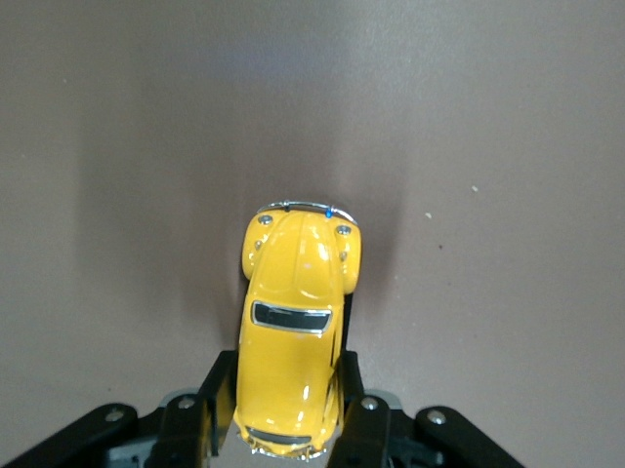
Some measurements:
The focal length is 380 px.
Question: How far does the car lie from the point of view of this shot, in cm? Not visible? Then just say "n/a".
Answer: 13.6 cm

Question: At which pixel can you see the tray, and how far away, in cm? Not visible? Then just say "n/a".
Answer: n/a

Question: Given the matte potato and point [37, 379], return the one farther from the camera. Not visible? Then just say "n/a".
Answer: n/a

